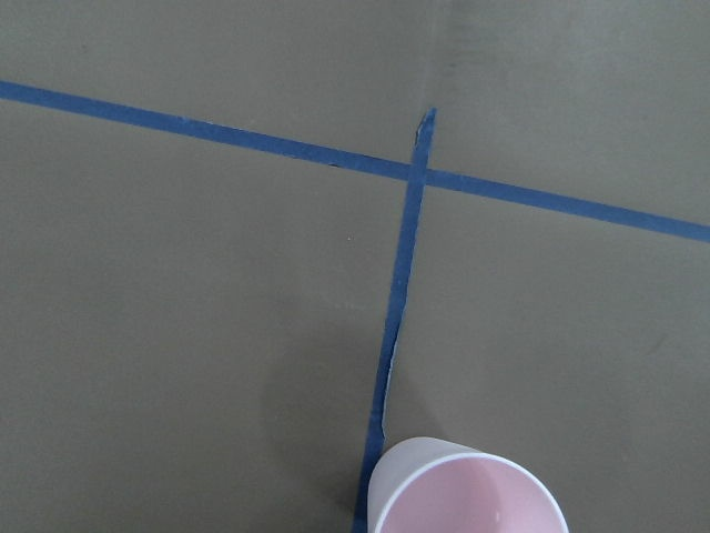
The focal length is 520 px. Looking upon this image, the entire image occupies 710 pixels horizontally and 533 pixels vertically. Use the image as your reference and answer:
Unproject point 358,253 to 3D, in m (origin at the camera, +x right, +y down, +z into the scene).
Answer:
(0.002, -0.009, 0.288)

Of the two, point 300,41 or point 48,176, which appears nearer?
point 48,176

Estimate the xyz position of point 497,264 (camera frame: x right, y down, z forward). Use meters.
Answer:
(0.081, -0.003, 0.296)

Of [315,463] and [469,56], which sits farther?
[469,56]

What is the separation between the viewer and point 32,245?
27.1 cm

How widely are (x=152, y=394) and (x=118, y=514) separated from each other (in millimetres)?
61

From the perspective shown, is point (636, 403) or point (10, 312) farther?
point (636, 403)

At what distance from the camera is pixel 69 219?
27.5 centimetres

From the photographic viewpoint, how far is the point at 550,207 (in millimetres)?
304

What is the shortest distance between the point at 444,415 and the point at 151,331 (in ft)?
0.54

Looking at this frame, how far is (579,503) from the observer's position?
0.933ft

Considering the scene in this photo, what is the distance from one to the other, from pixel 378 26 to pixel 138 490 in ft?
0.95

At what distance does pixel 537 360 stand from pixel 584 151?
12.8cm

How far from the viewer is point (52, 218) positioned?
0.27 metres

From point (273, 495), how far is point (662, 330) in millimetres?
239

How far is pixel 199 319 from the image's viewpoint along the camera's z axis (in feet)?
0.90

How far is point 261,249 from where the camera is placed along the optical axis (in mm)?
283

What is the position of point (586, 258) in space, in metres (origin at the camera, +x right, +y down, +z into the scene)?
(0.135, -0.007, 0.302)

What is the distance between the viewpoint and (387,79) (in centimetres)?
30.2

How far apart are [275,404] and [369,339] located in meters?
0.06

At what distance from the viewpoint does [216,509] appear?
265mm
